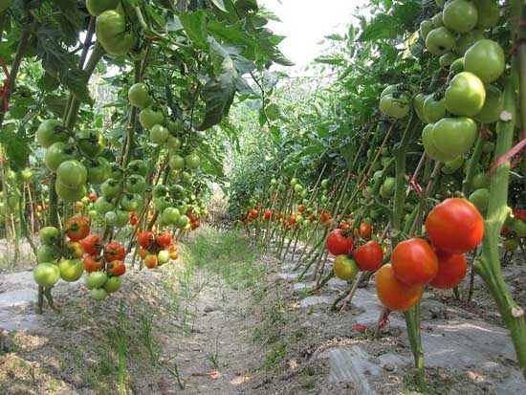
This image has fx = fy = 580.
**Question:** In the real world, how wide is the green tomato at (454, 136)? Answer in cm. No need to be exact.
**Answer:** 6 centimetres.

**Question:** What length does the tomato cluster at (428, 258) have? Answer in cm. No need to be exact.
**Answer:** 18 centimetres.

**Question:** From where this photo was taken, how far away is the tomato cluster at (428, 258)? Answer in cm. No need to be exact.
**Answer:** 79 centimetres.

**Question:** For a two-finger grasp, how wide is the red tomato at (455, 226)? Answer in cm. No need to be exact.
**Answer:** 8 centimetres.

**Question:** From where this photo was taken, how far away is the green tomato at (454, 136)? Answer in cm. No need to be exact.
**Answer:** 75 centimetres.

